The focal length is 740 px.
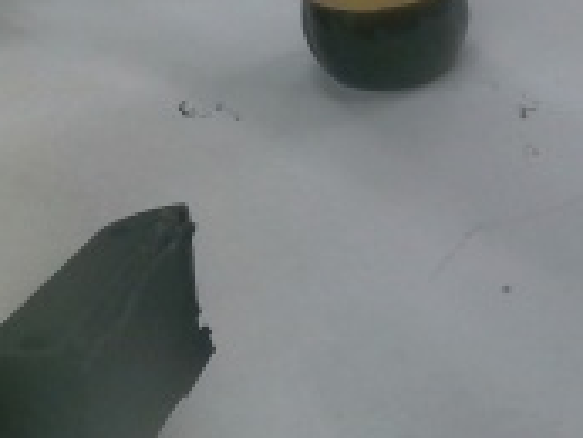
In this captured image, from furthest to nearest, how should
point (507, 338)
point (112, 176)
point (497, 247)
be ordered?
point (112, 176) → point (497, 247) → point (507, 338)

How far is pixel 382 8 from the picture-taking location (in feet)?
0.831

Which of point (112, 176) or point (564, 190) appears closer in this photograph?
point (564, 190)

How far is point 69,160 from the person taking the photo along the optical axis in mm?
282

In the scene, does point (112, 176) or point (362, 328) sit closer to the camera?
point (362, 328)

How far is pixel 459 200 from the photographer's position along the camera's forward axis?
8.79 inches

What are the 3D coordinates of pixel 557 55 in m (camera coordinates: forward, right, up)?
(0.277, 0.105, 0.065)

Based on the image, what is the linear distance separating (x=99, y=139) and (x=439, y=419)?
0.584 ft

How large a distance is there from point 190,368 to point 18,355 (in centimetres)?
3.0

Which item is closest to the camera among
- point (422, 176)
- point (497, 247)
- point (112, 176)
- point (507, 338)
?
point (507, 338)

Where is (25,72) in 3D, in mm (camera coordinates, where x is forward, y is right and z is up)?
(346, -118, 66)

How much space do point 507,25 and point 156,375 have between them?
263 millimetres

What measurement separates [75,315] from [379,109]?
209 millimetres

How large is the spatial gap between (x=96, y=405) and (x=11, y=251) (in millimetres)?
188

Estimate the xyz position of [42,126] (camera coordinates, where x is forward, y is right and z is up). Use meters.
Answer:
(0.305, -0.097, 0.037)

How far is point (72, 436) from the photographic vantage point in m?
0.070

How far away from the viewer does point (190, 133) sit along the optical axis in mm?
281

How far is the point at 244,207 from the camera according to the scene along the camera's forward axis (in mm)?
240

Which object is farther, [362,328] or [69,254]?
[69,254]

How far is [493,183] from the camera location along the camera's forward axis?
22.6cm

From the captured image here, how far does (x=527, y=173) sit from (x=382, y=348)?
0.081m

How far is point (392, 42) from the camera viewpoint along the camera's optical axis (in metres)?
0.261

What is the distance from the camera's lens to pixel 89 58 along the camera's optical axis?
345mm
